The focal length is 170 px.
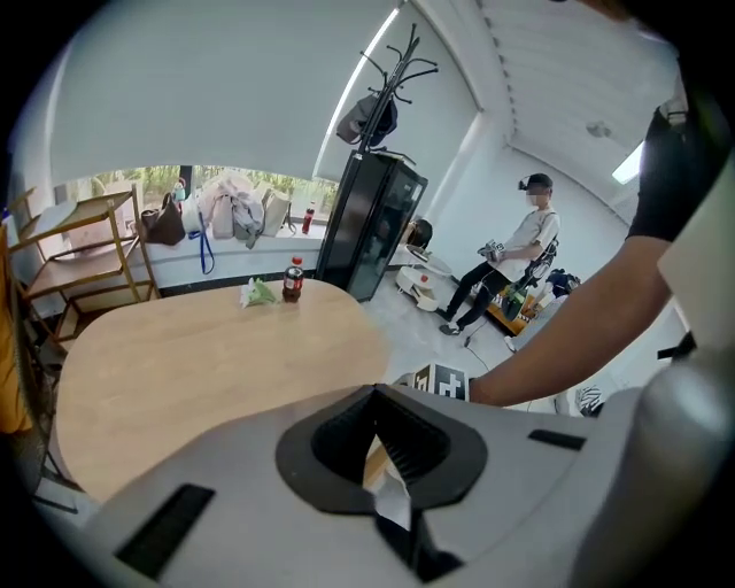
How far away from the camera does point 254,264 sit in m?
1.043

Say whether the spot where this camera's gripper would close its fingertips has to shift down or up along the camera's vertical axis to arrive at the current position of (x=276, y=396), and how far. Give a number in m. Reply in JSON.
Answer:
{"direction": "down", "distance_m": 0.168}

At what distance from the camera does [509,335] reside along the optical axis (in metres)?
2.087

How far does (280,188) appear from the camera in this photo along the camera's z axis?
43.49 inches

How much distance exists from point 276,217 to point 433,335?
5.123 feet

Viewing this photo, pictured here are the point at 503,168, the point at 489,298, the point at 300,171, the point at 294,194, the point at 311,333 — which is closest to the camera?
the point at 311,333

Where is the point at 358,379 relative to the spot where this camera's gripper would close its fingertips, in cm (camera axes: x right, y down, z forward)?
(-3.9, 17.2, 32.7)

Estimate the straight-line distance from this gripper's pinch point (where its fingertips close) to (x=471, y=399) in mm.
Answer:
229

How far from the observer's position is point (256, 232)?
879 mm

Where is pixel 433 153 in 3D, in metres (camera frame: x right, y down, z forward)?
(0.703, -1.591, 1.550)

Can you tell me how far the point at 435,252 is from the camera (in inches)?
103.66

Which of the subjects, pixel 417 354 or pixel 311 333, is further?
pixel 417 354

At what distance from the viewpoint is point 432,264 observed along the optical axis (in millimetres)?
1698

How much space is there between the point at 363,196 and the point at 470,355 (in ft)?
5.333

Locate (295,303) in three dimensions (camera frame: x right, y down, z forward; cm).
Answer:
(-25.5, 2.8, 56.5)

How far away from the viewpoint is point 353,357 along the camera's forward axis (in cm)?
48.8

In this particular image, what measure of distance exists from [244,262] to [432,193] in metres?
2.282

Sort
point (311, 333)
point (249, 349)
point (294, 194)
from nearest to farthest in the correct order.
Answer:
point (249, 349)
point (311, 333)
point (294, 194)

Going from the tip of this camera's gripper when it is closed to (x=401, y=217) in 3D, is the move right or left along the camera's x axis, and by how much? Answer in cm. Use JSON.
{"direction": "right", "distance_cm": 19.9}

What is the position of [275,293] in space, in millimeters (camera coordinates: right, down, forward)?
(-332, -8, 559)

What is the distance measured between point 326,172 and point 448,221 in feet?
6.341

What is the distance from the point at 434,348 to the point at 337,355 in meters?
1.165

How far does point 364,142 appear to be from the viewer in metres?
0.678

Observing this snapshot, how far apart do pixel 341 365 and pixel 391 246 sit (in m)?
0.986

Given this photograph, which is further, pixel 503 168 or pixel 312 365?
pixel 503 168

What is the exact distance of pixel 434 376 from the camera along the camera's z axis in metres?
0.219

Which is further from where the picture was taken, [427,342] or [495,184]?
[495,184]
